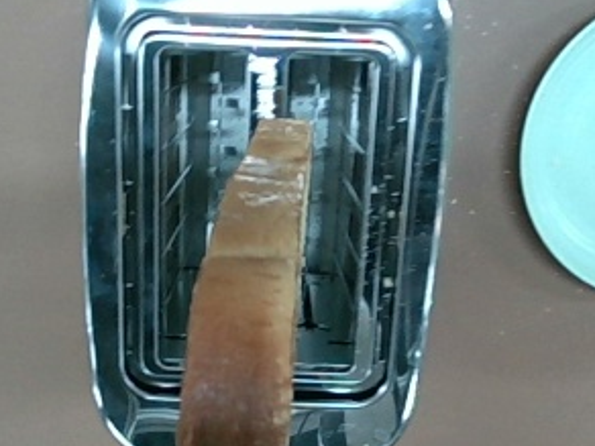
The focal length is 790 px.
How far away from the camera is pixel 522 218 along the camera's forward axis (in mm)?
527

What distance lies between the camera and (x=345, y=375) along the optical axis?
13.92 inches

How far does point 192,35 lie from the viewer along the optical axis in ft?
1.025

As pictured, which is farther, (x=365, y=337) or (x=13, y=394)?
(x=13, y=394)

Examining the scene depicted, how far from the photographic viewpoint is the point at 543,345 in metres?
0.549

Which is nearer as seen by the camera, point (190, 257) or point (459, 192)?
point (190, 257)

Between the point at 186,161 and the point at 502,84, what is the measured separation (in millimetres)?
257

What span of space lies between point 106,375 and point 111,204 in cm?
7.7

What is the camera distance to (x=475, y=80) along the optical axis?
19.91 inches

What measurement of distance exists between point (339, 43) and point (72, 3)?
23.8 centimetres

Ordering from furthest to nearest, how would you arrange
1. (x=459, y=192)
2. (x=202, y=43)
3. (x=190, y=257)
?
1. (x=459, y=192)
2. (x=190, y=257)
3. (x=202, y=43)

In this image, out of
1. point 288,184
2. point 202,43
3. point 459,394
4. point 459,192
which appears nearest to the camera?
point 288,184

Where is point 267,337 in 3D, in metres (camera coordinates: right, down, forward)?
(-0.005, 0.019, 0.134)

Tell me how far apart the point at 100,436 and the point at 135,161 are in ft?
0.992

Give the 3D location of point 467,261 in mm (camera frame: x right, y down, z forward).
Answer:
(114, 26, 533)

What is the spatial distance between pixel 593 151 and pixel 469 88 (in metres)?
0.090

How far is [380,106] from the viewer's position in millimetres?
326

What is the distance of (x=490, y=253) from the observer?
532 millimetres

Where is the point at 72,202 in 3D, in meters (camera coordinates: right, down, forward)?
(-0.147, -0.013, 0.514)

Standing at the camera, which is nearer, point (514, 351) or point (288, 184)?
point (288, 184)

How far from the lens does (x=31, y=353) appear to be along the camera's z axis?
53.8 cm

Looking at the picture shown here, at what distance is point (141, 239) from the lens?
1.077 ft

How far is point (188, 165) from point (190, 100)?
27 mm
